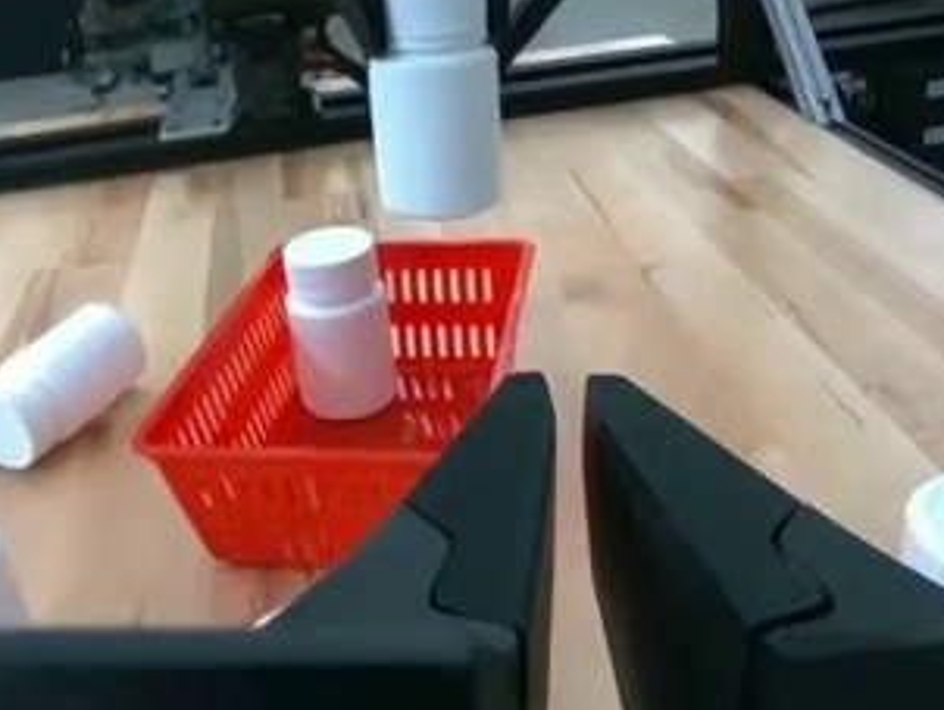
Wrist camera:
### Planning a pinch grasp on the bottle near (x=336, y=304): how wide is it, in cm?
3.7 cm

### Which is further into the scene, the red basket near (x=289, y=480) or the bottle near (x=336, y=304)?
the bottle

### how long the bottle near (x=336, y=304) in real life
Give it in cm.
7.7 cm

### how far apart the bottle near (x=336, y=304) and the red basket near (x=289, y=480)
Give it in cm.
8.7 cm

